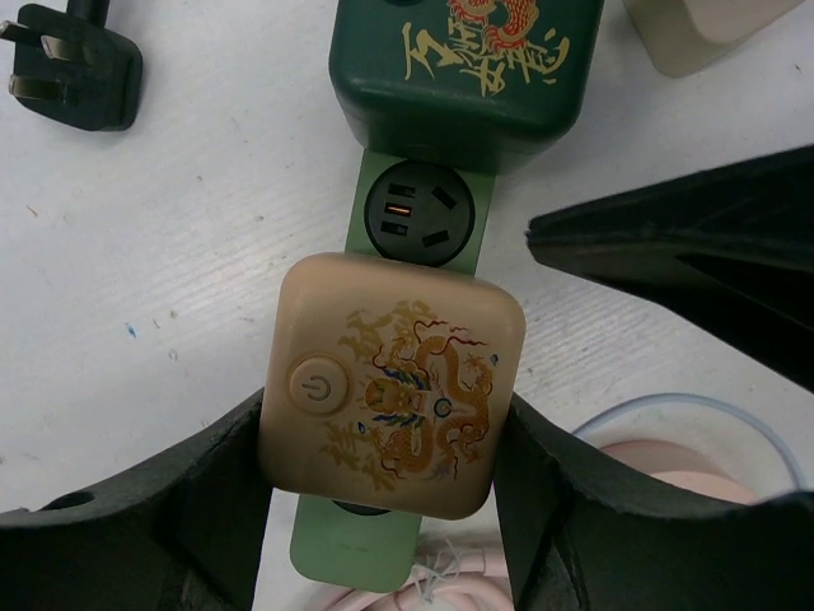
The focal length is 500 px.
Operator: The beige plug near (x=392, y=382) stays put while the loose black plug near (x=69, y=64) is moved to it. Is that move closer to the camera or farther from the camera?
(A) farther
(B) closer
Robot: (B) closer
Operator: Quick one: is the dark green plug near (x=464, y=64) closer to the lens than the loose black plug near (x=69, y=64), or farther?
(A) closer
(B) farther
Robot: (A) closer
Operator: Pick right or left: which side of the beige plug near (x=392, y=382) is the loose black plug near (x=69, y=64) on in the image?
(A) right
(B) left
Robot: (B) left
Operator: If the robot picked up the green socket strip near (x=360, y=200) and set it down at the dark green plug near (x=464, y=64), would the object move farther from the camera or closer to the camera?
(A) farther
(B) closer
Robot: (B) closer
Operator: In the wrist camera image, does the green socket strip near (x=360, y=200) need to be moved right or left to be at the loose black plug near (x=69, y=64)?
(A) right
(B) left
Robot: (B) left
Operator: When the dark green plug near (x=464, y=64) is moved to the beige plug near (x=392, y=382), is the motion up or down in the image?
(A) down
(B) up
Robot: (A) down
